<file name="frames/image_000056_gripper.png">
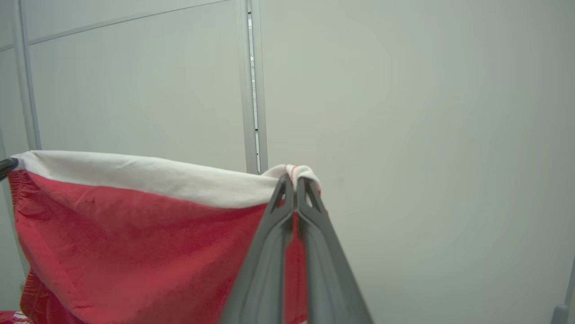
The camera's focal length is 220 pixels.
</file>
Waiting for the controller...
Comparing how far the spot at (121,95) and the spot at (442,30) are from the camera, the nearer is the spot at (442,30).
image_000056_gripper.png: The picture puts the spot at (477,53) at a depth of 61.5 cm.
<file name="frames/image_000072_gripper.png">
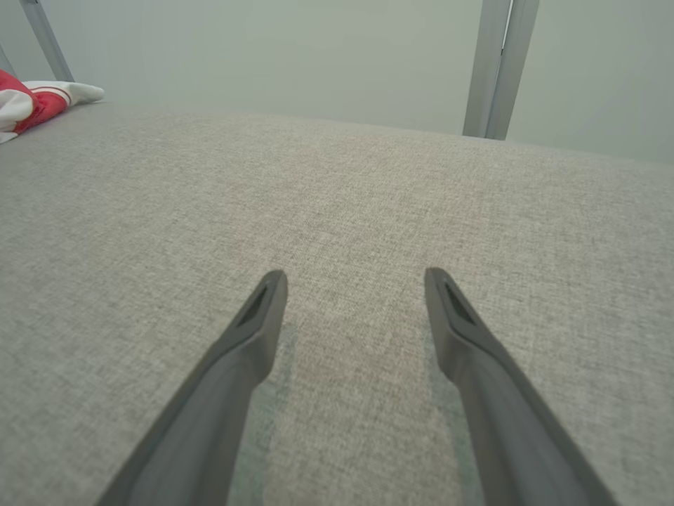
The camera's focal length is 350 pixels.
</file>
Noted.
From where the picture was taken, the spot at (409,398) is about 9.5 cm away.
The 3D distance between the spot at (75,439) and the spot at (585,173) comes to 25.6 cm.
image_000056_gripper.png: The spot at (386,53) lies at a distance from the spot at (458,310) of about 87.0 cm.
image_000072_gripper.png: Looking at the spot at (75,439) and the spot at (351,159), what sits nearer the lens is the spot at (75,439).
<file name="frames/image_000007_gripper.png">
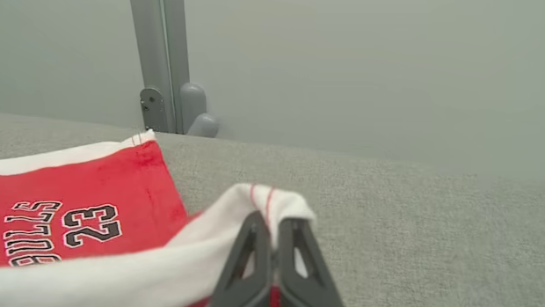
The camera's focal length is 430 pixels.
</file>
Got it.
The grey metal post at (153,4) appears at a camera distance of 59.8 cm.
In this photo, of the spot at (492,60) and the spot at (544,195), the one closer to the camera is the spot at (544,195).
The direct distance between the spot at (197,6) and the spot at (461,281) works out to 49.0 cm.
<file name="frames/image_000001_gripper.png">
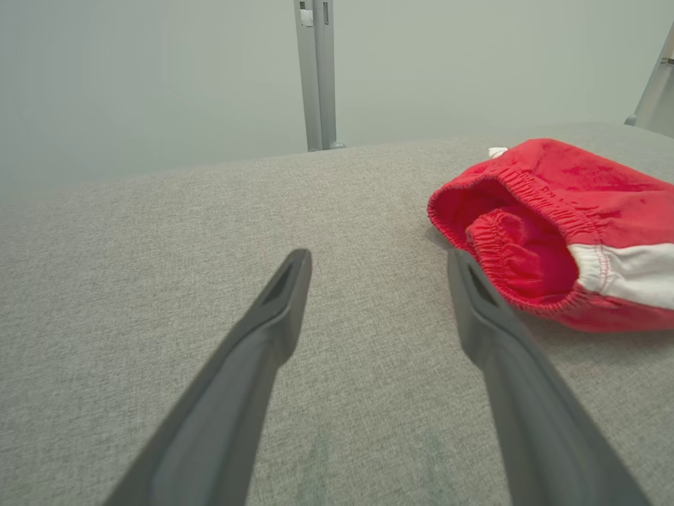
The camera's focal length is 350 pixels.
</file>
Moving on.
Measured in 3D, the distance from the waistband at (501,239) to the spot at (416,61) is 64.9 cm.
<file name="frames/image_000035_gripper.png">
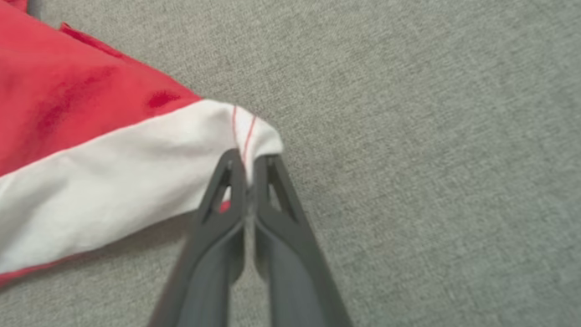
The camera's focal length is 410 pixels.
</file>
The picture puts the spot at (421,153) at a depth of 13.1 cm.
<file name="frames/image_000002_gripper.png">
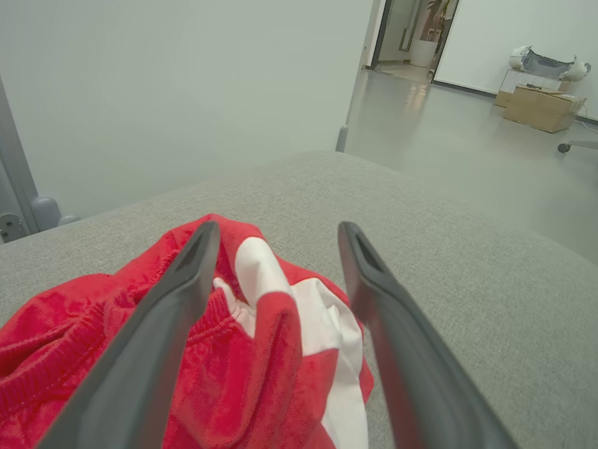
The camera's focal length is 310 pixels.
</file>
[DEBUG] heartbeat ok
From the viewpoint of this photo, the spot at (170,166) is 68.4 cm away.
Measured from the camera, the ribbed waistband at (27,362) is 12.2 cm away.
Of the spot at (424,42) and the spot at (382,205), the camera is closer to the spot at (382,205).
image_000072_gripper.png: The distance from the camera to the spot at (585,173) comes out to 19.5 cm.
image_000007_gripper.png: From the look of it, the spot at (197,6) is 60.1 cm from the camera.
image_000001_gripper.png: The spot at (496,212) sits 19.3 cm from the camera.
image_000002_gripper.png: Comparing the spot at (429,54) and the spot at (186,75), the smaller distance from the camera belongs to the spot at (186,75).
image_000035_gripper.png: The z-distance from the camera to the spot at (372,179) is 13.2 cm.
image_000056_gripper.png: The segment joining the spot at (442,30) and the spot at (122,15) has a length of 103.4 cm.
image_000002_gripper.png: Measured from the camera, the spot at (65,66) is 44.7 cm away.
